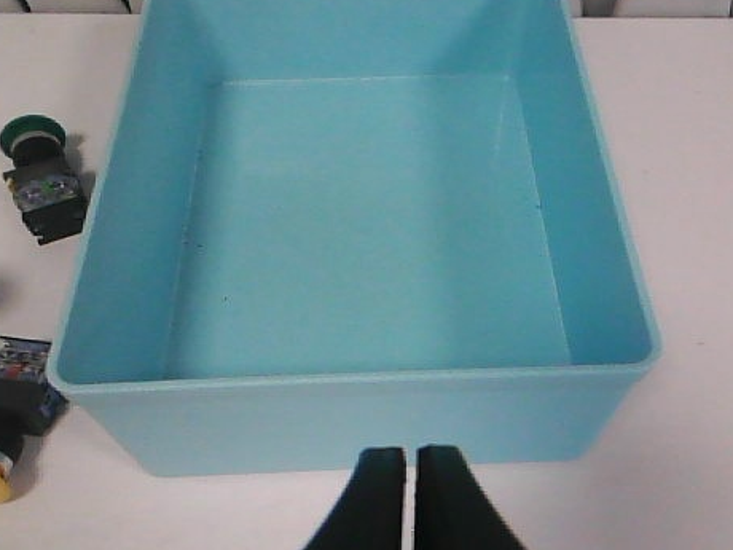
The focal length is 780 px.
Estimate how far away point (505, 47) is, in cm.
53.7
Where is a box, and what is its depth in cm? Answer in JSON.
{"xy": [356, 241], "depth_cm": 47.1}
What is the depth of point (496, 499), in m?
0.387
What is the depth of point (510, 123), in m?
0.528
